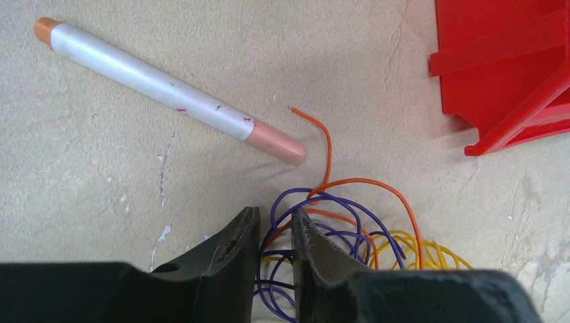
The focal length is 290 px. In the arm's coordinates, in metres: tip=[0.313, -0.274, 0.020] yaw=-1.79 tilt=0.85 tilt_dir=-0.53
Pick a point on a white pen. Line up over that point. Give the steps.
White pen: at (168, 91)
Spot straight below the gripper: (270, 210)
Error right in the picture ≈ -0.050 m
Error up in the picture ≈ 0.058 m
Picture right, in the arm's axes = (cos(yaw), sin(yaw)) = (cos(-1.79), sin(-1.79)) = (-0.217, -0.976)
Picture up, in the arm's axes = (-sin(yaw), cos(yaw)) = (0.976, -0.217)
Move = error right * picture right + error up * picture up = -0.050 * (-0.217, -0.976) + 0.058 * (0.976, -0.217) = (0.067, 0.036) m
Goal = tip + move = (0.313, -0.274) + (0.067, 0.036) = (0.380, -0.238) m
Length of the move = sqrt(0.067^2 + 0.036^2) = 0.076 m
Already lined up (within 0.02 m)? 0.076 >= 0.02, so no
